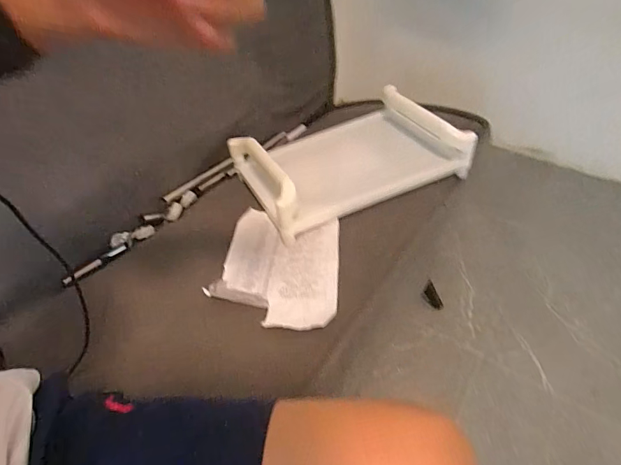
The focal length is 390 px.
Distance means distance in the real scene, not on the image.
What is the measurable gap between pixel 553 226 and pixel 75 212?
4.225 feet

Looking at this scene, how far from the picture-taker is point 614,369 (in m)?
0.89

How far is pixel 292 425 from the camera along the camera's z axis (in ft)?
1.12

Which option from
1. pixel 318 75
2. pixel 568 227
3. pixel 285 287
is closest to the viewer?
pixel 285 287

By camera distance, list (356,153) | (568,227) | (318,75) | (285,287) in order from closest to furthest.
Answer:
(285,287)
(356,153)
(318,75)
(568,227)

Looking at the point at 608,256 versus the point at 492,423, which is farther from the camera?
the point at 608,256

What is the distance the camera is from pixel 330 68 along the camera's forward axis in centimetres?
104.7

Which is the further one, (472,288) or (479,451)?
(472,288)

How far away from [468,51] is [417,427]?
152.0cm

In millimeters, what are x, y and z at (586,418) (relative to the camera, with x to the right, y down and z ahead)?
(570, 386, 804)

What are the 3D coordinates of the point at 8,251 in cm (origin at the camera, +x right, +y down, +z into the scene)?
(-47.0, 2.9, 60.5)

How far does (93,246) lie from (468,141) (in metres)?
0.77

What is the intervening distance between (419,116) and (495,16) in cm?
76.5

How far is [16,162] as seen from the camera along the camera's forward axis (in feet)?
1.80

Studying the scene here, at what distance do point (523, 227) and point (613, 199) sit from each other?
35.4 centimetres

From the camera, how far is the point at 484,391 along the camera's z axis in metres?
0.86

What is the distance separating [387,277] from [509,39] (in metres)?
1.17

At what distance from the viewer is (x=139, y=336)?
69.7cm

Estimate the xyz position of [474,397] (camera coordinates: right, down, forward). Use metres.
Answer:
(0.362, 0.365, 0.861)

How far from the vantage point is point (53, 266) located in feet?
2.22

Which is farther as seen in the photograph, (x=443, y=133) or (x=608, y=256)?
(x=608, y=256)

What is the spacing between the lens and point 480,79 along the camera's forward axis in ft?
5.01

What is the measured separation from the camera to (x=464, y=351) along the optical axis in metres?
0.93
